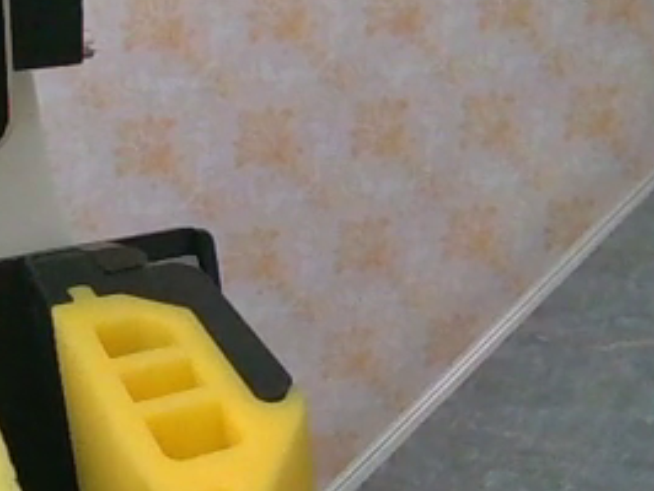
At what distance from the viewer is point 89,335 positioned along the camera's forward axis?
0.443 feet

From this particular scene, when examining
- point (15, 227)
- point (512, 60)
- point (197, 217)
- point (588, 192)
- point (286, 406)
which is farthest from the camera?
point (588, 192)

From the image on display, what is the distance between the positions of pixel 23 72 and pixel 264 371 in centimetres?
6.9

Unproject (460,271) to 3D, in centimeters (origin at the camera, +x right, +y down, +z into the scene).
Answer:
(11.0, 2.3, 83.8)

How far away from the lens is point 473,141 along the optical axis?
2.667 ft

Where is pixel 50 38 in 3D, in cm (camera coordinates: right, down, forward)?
(-4.6, -3.5, 15.8)

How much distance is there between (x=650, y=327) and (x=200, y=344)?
571mm

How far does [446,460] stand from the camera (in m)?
0.694

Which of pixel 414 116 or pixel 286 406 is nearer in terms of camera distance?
pixel 286 406

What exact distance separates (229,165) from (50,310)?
0.611 metres

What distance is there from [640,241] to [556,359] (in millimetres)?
110

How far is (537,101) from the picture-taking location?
82.3 cm

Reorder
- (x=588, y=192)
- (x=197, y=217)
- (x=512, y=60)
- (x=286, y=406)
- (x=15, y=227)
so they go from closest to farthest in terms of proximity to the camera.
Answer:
(x=286, y=406), (x=15, y=227), (x=197, y=217), (x=512, y=60), (x=588, y=192)

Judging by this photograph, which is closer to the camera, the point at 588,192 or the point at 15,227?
the point at 15,227

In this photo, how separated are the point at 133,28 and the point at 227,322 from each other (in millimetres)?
597

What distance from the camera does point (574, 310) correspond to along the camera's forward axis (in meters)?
0.722

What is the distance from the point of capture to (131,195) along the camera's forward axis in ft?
2.388

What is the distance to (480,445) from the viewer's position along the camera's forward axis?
0.681 metres

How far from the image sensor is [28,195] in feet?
0.542

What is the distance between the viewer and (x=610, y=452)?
1.973 ft

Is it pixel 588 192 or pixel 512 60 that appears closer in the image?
pixel 512 60

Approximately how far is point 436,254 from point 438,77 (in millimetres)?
145

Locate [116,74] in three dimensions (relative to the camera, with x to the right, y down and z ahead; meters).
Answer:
(-0.156, -0.127, 0.704)
